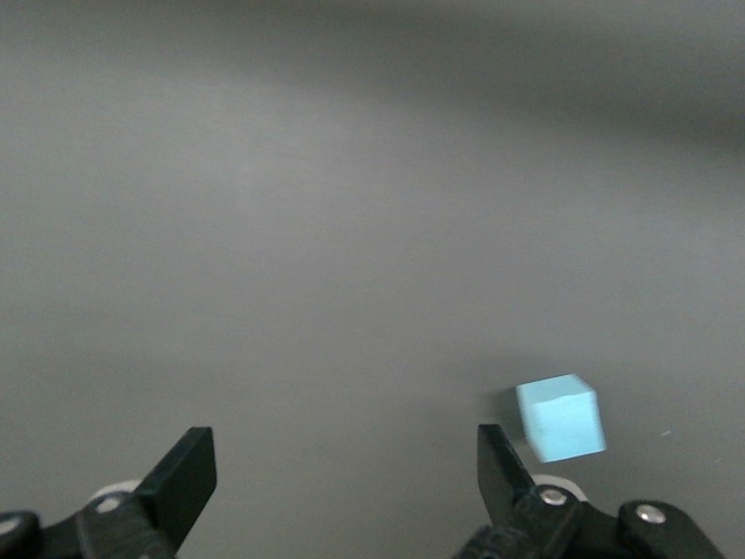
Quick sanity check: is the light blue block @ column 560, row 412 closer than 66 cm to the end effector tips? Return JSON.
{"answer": true}
